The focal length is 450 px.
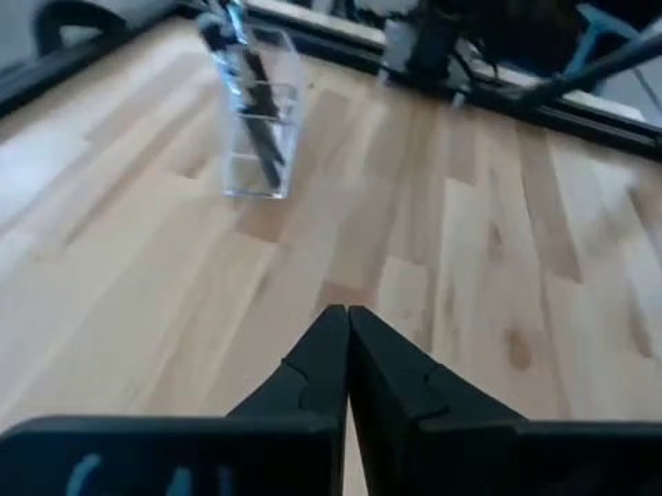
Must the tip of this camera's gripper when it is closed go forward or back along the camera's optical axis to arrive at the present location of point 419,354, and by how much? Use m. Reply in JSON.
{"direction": "back", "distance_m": 0.030}

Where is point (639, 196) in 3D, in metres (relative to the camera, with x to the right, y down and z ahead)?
(0.366, -0.061, 0.543)

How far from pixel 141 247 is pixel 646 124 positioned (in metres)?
0.685

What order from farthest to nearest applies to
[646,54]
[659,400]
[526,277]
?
[646,54], [526,277], [659,400]

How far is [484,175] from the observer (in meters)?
0.499

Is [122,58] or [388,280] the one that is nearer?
[388,280]

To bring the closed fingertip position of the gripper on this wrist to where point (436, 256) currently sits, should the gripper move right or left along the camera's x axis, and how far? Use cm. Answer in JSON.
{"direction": "right", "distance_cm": 8.4}

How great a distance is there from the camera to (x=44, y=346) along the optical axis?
0.253 metres

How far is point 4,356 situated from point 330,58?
1.742 ft

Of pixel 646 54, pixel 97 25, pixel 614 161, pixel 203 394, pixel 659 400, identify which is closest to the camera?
pixel 203 394

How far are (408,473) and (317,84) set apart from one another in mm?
556

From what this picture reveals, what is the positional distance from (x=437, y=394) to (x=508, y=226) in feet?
1.339

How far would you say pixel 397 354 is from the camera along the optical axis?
0.257ft

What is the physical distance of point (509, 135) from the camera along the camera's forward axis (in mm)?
586

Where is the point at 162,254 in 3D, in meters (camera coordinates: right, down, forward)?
(-0.123, 0.005, 0.320)

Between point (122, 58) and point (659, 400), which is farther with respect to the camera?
point (122, 58)

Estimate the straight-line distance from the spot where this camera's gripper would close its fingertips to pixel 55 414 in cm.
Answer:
20.5

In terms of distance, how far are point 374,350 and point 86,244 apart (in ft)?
0.966

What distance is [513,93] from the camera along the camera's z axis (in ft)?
2.010

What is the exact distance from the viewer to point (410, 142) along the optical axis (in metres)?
0.515

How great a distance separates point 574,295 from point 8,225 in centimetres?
44.9

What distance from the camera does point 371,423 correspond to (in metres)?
0.081

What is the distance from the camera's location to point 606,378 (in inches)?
13.04

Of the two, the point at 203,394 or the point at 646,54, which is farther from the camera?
the point at 646,54

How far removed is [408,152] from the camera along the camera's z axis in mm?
499

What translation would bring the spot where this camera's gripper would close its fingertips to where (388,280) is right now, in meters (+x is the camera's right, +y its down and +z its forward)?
(0.039, 0.005, 0.244)

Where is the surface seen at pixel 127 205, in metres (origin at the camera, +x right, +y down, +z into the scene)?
(-0.161, -0.033, 0.346)
